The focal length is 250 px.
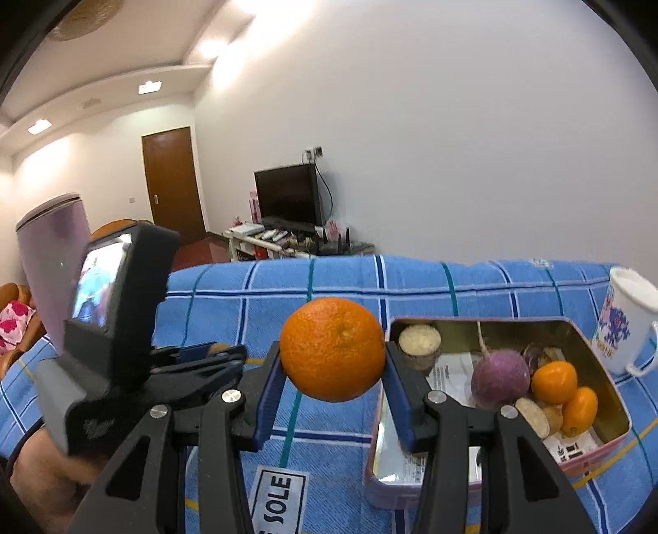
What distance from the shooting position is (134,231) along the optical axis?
3.56 inches

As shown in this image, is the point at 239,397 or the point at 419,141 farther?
the point at 419,141

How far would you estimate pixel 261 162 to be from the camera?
86.29 inches

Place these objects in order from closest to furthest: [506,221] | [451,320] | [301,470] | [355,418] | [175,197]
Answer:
[301,470]
[355,418]
[451,320]
[506,221]
[175,197]

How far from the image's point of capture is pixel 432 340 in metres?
0.199

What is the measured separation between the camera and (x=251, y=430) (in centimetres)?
6.2

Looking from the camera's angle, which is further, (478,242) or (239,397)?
(478,242)

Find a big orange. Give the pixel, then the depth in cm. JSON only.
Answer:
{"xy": [333, 349], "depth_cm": 9.4}

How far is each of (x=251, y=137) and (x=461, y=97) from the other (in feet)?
6.709

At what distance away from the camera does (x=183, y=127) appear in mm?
3199

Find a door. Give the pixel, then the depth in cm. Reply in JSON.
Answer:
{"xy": [172, 185], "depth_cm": 342.4}

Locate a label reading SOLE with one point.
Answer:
(279, 501)

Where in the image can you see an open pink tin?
(608, 394)

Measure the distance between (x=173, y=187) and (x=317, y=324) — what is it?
4.595 metres

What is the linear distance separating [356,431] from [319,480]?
5.0cm

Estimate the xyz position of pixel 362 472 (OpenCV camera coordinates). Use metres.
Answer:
(0.021, 0.129, 0.136)

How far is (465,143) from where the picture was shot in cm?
94.5

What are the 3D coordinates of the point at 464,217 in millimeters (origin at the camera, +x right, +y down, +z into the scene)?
(660, -326, 1108)

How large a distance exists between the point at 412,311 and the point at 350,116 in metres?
1.522

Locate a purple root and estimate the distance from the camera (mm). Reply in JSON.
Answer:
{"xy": [499, 377], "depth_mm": 140}

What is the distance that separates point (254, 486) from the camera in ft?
0.407

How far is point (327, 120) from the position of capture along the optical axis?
146.5 centimetres

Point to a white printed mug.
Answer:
(625,324)
